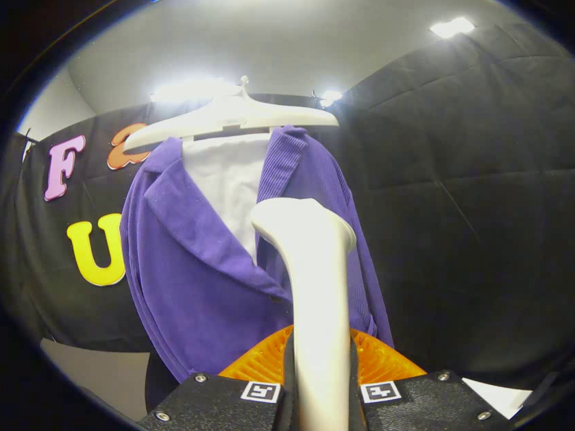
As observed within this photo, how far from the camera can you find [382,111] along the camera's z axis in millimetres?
738

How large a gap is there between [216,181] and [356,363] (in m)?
0.302

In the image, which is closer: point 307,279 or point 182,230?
point 307,279

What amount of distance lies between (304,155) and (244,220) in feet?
0.467

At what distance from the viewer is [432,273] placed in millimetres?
594

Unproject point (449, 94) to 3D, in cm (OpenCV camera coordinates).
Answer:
(45.7, -43.7, 44.4)

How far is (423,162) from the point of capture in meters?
0.603

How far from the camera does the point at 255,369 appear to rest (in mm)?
78

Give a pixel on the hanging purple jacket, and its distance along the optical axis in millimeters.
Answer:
(199, 277), 273 millimeters

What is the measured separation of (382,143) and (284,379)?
2.890 feet

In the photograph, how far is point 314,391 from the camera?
0.072 metres

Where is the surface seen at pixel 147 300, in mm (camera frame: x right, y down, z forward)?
(-199, 126, 245)

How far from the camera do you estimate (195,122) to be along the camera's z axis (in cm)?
32.4

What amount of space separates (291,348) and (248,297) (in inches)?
7.87

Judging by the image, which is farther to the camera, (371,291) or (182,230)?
(371,291)

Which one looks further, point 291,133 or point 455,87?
point 455,87

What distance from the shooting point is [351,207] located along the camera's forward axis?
1.241 ft

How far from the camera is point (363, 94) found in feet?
2.693
